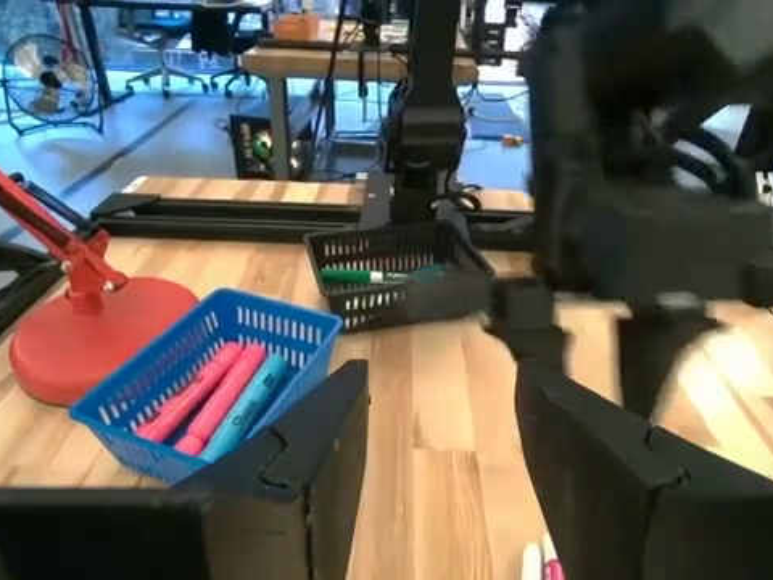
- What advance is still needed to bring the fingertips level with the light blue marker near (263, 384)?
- 23.9 cm
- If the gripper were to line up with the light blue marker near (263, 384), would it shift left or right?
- left
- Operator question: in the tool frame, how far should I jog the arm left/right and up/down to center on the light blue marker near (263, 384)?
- 11.0 cm left and 13.6 cm down
